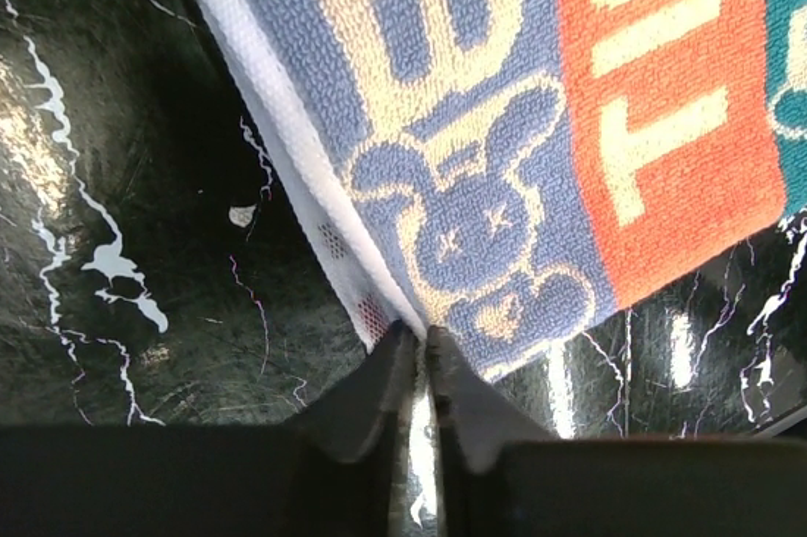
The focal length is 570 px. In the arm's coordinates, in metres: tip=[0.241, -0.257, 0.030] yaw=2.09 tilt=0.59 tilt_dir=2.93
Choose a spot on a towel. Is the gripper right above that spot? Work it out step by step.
Towel: pixel (524, 115)
Where the gripper would land: (420, 342)
Offset right in the image ≈ 0.024 m
Offset up in the image ≈ 0.056 m
Image right, in the arm's axes = (cos(yaw), sin(yaw)) = (cos(2.09), sin(2.09)) = (-0.496, 0.868)
Image up, in the arm's axes = (-sin(yaw), cos(yaw)) = (-0.868, -0.496)
Move = offset right · image right + offset up · image up = 0.024 · (-0.496, 0.868) + 0.056 · (-0.868, -0.496) = (-0.061, -0.007) m
Goal = tip + move = (0.241, -0.257) + (-0.061, -0.007) = (0.180, -0.264) m
Length of the move = √((-0.061)² + (-0.007)²) = 0.061 m
Lined up (within 0.02 m)? 0.061 ≥ 0.02, so no
